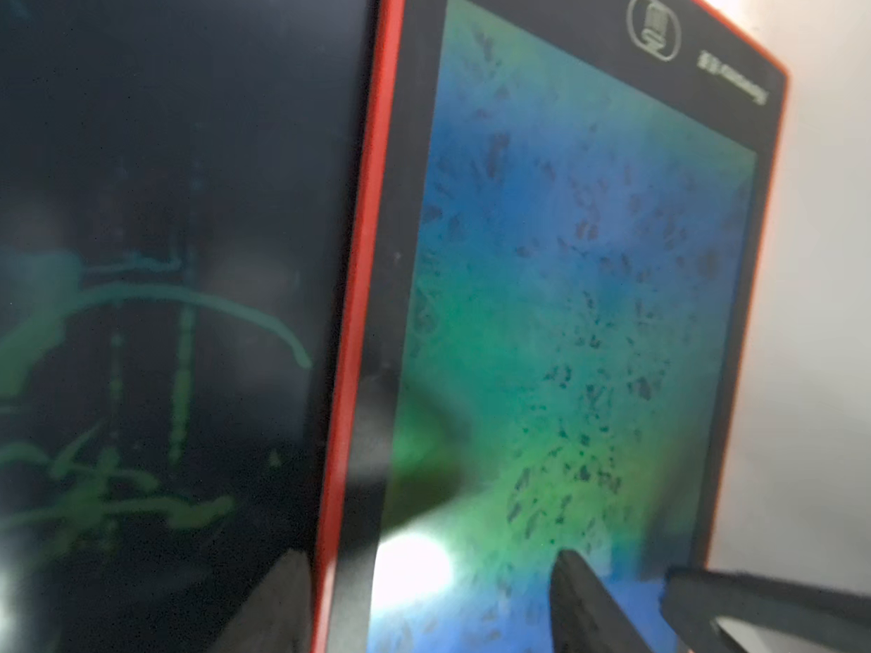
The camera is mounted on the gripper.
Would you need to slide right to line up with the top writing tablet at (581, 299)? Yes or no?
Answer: Yes
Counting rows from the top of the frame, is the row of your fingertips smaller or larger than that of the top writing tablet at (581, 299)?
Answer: Larger
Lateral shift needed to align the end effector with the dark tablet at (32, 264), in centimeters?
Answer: 5.9 centimeters to the left
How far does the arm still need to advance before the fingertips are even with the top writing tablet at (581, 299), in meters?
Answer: 0.040 meters
